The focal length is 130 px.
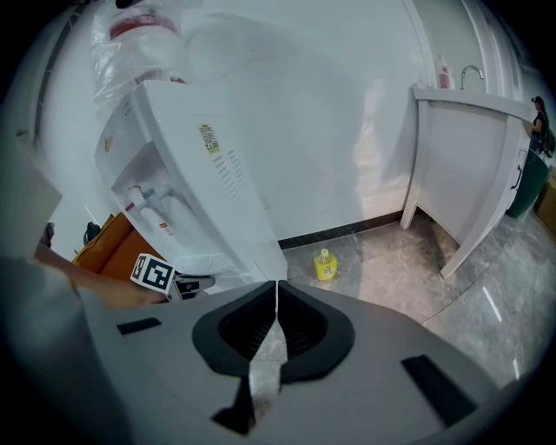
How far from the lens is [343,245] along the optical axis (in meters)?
0.703

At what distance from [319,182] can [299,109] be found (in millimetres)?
295

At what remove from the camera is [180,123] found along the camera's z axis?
15.1 centimetres

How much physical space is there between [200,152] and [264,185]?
360 mm

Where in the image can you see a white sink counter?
(460,156)

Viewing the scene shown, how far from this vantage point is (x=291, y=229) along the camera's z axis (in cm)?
70.2

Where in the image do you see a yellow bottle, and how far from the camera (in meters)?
[325,266], 0.521 meters

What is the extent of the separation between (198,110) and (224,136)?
98 mm

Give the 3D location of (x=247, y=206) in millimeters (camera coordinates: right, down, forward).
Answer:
(-90, -38, 364)

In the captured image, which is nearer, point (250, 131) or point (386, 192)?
point (250, 131)

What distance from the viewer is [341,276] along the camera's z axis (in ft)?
1.924

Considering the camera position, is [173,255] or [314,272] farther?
[314,272]

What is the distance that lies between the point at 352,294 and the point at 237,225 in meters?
0.589

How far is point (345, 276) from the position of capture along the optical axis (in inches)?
22.86

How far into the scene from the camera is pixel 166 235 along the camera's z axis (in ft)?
0.960

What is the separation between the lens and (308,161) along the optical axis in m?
0.490

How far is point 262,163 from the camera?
0.492 meters

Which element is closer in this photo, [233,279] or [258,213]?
[233,279]

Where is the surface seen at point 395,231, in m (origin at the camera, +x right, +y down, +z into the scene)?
(0.717, 0.073, 0.649)
